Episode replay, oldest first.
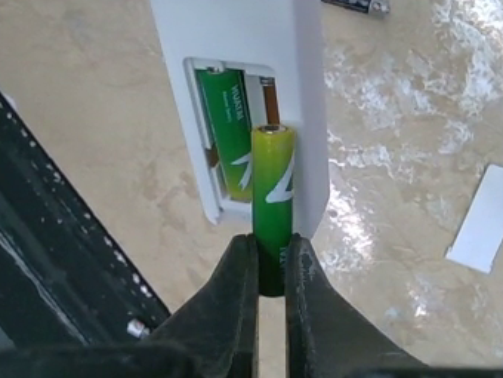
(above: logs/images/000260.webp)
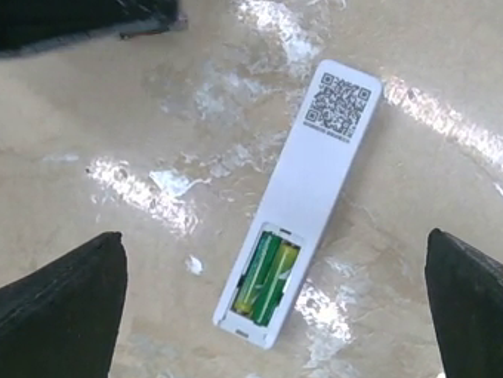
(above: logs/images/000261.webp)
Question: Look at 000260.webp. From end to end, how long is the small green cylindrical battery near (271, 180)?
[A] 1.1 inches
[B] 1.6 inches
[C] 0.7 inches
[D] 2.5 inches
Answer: B

